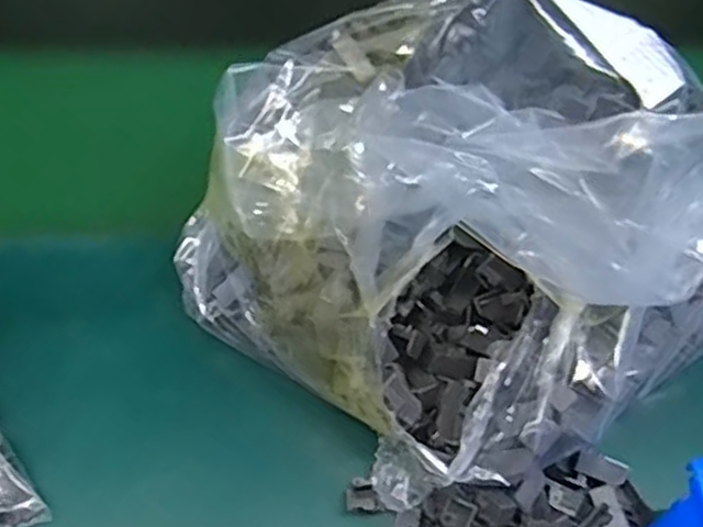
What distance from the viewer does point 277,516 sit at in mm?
315

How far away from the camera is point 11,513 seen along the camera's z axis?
306 mm

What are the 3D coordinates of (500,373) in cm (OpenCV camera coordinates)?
(5.6, 4.1, 29.2)

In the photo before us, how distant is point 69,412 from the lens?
33.7 cm

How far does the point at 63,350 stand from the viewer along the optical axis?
13.99 inches

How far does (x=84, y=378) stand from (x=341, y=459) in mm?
118

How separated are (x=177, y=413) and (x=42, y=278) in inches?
3.96

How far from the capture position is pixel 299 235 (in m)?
0.30

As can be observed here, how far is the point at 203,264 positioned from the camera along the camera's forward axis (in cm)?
34.6

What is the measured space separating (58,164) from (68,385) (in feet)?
0.43

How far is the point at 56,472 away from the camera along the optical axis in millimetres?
322

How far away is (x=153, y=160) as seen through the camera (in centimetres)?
41.3

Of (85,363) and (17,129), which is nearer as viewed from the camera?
(85,363)

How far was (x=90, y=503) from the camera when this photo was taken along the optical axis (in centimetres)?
31.6

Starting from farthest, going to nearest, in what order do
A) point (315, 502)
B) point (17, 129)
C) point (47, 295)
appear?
point (17, 129), point (47, 295), point (315, 502)

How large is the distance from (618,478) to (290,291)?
157mm

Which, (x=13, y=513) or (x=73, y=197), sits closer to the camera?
(x=13, y=513)

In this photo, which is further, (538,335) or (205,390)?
(205,390)

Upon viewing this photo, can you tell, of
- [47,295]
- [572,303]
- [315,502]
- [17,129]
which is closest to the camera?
[572,303]

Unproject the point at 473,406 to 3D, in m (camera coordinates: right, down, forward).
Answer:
(0.045, 0.053, 0.289)

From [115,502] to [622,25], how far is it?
276 millimetres

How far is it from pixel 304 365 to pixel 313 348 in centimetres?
1.2

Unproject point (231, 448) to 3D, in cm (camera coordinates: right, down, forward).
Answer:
(-5.0, 7.8, 33.0)
